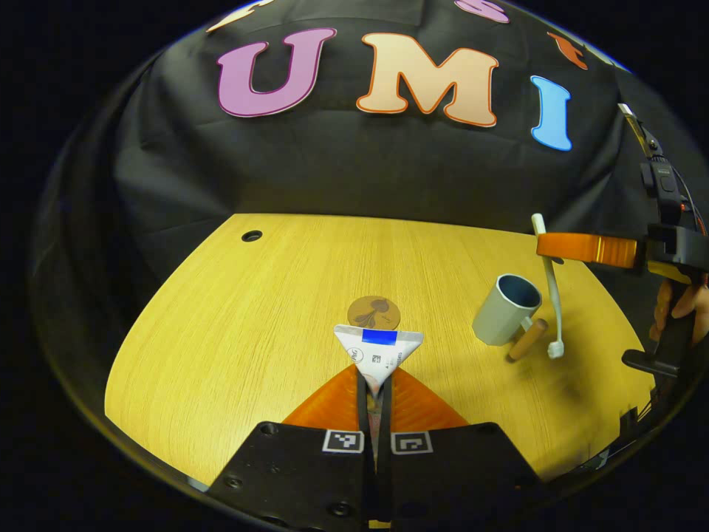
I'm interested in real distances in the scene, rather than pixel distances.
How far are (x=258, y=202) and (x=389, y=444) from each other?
2.226 ft

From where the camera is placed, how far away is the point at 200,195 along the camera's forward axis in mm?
560

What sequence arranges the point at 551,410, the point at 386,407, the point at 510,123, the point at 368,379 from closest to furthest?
the point at 386,407 → the point at 368,379 → the point at 551,410 → the point at 510,123

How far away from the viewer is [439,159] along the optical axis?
50.2cm

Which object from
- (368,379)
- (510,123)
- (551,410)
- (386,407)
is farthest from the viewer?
(510,123)

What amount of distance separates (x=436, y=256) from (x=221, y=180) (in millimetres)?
612

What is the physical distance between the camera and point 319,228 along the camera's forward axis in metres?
0.601

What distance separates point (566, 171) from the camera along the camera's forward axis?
451 millimetres

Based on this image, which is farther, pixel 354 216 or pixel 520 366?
pixel 354 216

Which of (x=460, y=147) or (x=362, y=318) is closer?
(x=362, y=318)

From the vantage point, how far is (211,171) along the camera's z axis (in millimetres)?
518

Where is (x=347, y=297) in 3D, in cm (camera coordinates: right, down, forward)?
(-1.3, 6.1, 40.2)

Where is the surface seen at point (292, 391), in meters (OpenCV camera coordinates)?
(-0.084, 0.179, 0.254)

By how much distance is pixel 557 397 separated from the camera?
19.9 centimetres

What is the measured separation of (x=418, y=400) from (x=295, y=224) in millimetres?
592

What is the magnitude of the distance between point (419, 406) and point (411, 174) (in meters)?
0.570

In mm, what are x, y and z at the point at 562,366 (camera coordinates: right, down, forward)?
(345, 194, 245)

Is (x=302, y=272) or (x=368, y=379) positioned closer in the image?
(x=368, y=379)

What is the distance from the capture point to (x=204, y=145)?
0.458m

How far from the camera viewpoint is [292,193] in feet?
1.941

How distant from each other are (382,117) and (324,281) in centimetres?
42.9

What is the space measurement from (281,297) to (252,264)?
0.443ft

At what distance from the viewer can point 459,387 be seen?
25.4 cm
